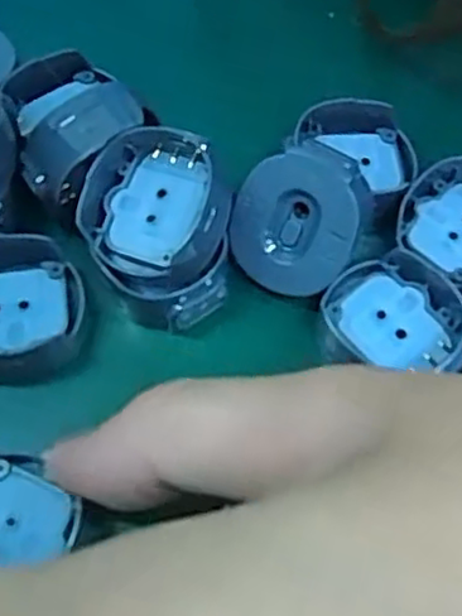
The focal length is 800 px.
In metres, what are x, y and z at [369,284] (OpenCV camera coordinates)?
(0.028, -0.005, 0.159)

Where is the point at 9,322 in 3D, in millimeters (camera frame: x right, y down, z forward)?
(-41, 2, 156)

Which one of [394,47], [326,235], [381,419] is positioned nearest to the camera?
[381,419]

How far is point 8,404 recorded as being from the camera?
16.5cm

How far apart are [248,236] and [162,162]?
2.2 centimetres

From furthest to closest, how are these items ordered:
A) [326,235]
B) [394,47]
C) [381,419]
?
[394,47] → [326,235] → [381,419]

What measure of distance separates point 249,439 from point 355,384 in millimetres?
17

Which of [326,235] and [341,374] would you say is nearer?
[341,374]

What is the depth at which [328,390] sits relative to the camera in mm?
108

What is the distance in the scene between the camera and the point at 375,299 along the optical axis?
157mm

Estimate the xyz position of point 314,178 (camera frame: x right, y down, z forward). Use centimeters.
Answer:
(1.6, -2.5, 14.9)

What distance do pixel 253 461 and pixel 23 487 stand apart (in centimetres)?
5.0

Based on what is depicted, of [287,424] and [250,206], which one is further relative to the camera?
[250,206]

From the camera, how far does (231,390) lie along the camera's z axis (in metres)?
0.119

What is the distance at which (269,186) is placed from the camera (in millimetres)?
153

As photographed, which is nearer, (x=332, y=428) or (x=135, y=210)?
(x=332, y=428)

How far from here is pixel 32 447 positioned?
0.165 metres

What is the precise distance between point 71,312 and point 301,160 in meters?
0.053

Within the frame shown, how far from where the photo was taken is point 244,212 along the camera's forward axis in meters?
0.157

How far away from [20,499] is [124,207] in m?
0.055

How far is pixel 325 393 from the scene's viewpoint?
0.356ft

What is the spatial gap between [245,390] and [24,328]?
0.056 m

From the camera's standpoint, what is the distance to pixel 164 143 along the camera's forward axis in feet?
0.508
